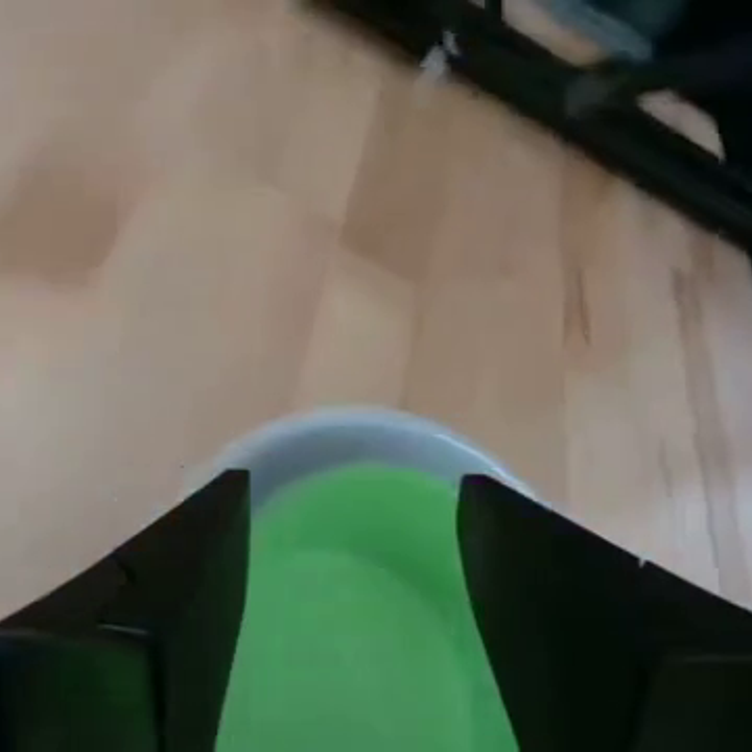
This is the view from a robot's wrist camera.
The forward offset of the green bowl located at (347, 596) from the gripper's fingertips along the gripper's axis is 10 centimetres.
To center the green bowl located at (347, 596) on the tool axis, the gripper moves 1 centimetre right and 9 centimetres down.
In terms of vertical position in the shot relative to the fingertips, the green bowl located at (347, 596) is further down.
